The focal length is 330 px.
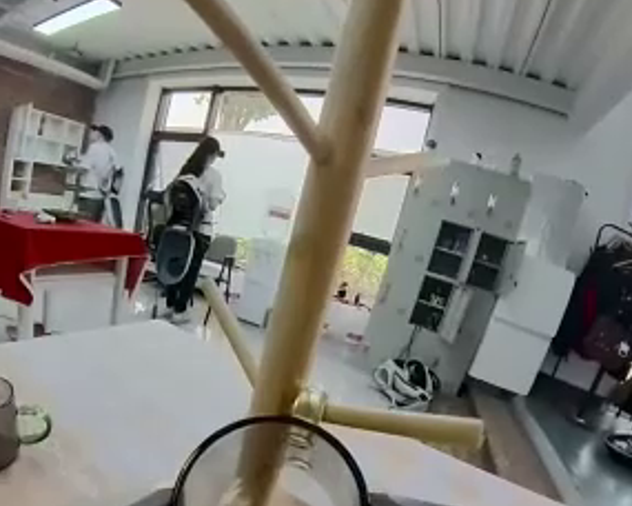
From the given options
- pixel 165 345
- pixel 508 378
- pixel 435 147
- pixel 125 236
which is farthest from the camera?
pixel 435 147

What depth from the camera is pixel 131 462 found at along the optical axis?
187mm

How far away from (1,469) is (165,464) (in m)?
0.117

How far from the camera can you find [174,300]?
2.750m

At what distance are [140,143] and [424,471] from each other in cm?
499.8

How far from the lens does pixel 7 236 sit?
3.197 feet

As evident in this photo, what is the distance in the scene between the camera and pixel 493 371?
7.760 feet

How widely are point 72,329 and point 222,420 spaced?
226.3cm

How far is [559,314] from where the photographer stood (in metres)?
2.205

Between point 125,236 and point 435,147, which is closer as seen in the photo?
point 125,236

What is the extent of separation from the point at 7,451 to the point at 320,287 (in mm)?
229

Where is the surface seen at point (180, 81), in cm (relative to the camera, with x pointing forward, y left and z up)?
(411.9, 167.7, 230.8)

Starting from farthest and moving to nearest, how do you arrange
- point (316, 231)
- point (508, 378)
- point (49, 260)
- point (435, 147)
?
1. point (435, 147)
2. point (508, 378)
3. point (49, 260)
4. point (316, 231)

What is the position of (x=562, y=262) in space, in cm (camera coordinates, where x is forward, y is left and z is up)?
(235.7, -189.4, 0.7)

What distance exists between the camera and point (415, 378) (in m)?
2.277

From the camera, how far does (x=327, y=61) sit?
3326mm

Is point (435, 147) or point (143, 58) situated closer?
point (435, 147)

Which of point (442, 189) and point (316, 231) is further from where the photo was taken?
point (442, 189)

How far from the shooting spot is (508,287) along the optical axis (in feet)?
7.625

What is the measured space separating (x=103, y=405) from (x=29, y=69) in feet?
17.219

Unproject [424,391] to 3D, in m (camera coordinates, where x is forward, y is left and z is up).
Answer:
(2.121, -0.766, -0.915)

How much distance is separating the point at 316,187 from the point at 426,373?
2442mm

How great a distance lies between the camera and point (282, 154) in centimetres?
389.1
